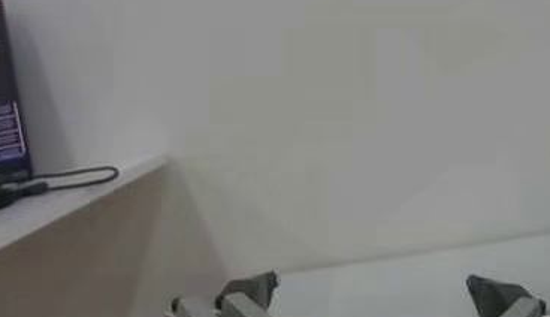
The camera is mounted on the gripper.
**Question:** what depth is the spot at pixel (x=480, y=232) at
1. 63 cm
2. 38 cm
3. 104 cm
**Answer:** 1

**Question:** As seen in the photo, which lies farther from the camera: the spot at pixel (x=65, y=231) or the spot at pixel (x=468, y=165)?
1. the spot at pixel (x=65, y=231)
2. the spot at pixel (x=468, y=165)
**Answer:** 1

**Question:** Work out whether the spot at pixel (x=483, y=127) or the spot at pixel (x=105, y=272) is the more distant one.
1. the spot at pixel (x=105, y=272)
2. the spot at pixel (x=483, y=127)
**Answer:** 1

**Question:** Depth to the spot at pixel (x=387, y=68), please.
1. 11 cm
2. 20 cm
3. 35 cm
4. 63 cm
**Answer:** 4

